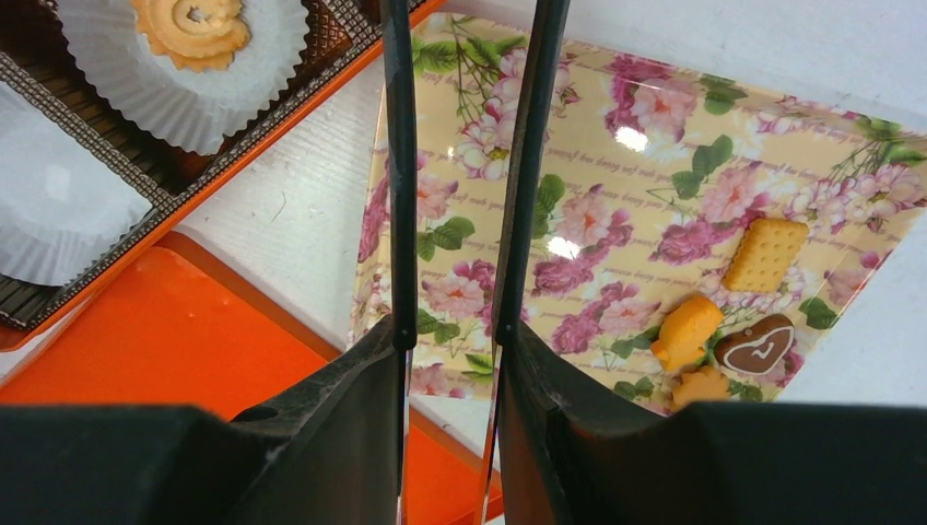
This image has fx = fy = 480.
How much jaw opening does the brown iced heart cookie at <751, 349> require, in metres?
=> Around 0.048 metres
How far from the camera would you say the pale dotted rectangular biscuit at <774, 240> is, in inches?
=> Around 10.3 inches
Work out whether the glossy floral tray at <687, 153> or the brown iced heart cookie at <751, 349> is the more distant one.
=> The brown iced heart cookie
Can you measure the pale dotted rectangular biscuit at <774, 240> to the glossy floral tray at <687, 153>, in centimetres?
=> Around 7.6 centimetres
